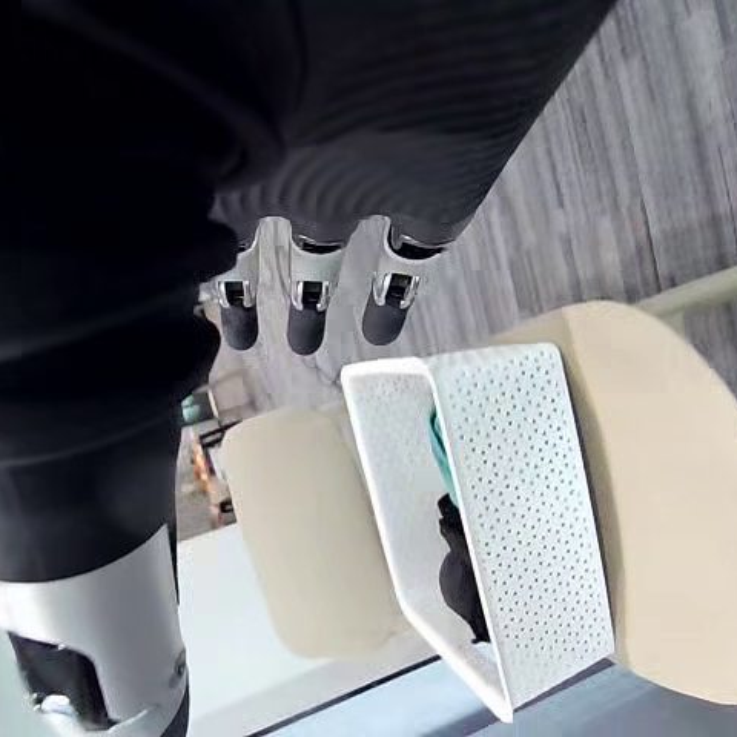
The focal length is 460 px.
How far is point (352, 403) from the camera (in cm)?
63.3
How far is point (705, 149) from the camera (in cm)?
60.9
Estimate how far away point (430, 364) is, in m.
0.406
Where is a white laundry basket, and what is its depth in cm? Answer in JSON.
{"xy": [502, 406], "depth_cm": 41.5}
